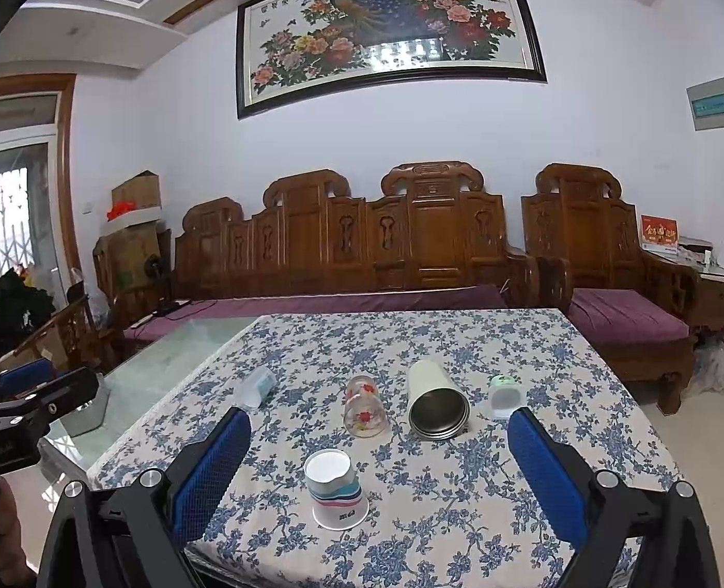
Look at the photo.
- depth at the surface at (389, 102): 59.4 in
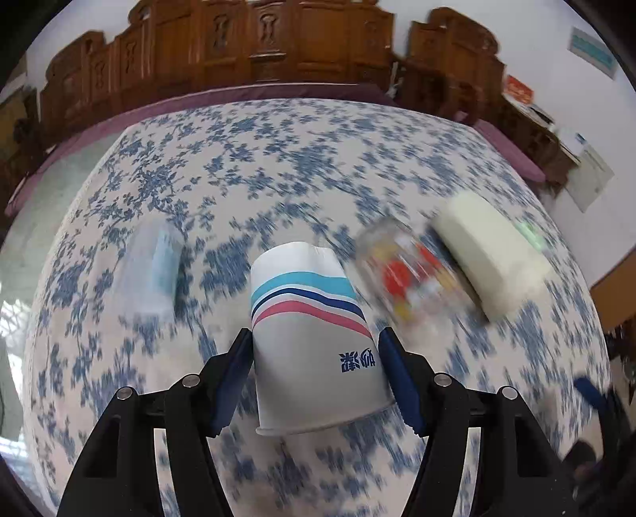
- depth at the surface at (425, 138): 17.1 in
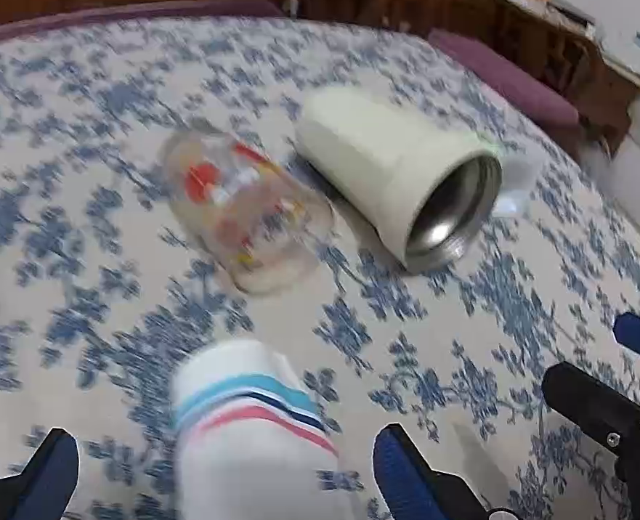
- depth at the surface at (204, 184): 9.2 in
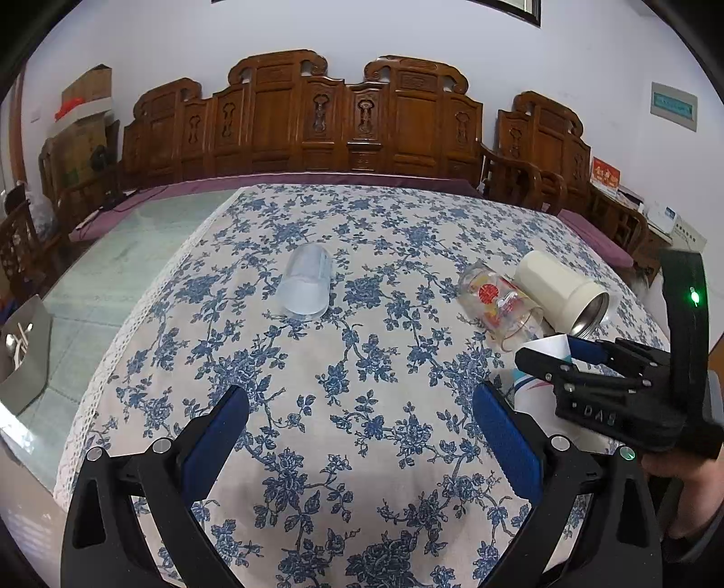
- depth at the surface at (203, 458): 2.7 in
